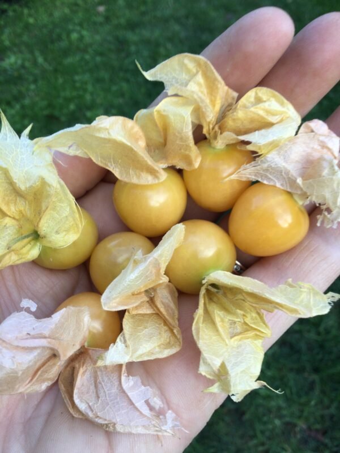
I need to know: is the spot at pixel 249,317 over 30 centimetres from the camera? (Y/N) N
Give me the difference in range between the spot at pixel 297,353 and the ground cherry located at 267,221, the first being farther. Roughly is fine. Don't use digits. Six centimetres
Work out how far the papery husk located at 224,108 is from the camera's viewpoint. Roughly is fine. Don't use digits. Seventeen centimetres
